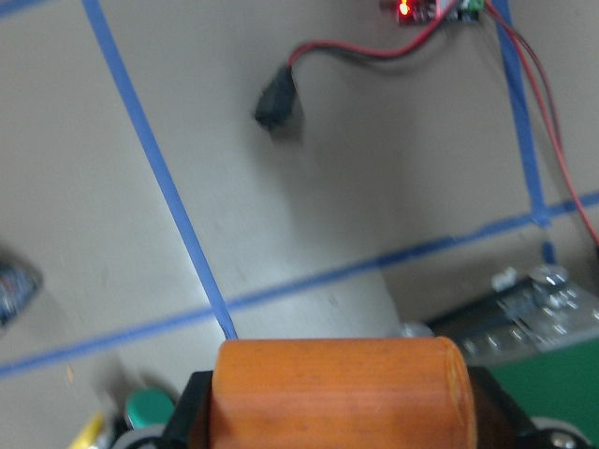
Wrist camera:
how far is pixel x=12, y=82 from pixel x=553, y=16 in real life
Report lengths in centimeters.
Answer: About 34.7cm
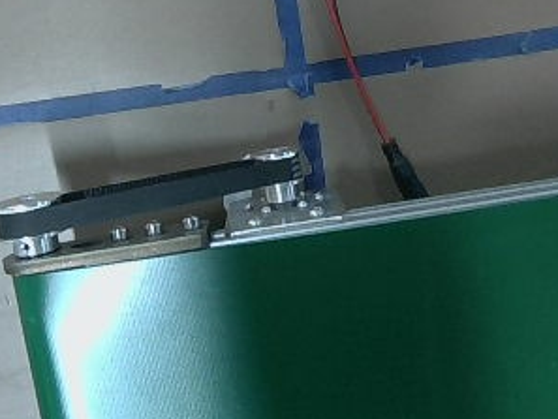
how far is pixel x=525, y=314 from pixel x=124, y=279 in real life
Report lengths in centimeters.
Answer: About 15.5cm
